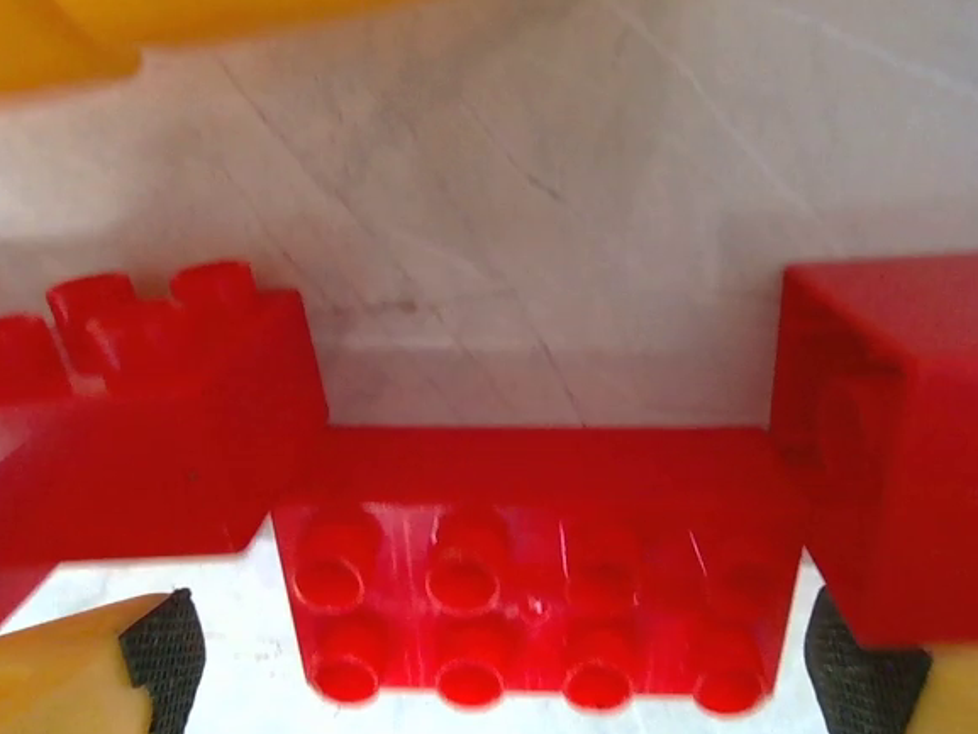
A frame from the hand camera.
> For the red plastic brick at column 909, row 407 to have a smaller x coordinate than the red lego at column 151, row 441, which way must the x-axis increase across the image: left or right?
Left.
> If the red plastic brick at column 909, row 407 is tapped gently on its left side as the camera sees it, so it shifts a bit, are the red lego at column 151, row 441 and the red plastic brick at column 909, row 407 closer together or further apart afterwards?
Further apart.
